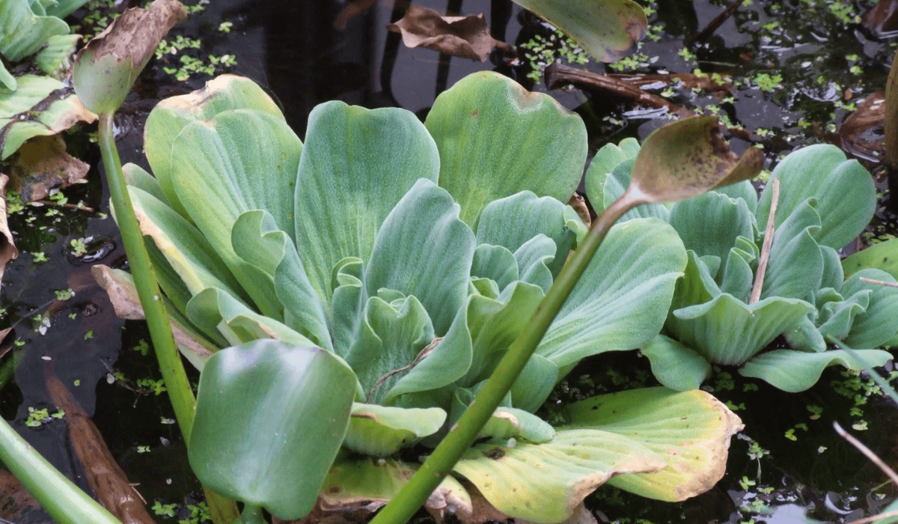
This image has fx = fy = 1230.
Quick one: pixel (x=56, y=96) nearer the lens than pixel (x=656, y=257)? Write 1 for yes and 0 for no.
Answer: 0
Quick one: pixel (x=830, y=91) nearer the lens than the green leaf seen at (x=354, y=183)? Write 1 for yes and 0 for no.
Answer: 0
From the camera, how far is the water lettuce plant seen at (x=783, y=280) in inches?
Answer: 21.4
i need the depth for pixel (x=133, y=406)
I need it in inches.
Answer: 21.0
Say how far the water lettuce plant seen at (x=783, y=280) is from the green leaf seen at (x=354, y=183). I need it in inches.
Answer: 7.7
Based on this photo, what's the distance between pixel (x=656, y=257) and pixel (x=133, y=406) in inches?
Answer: 9.2
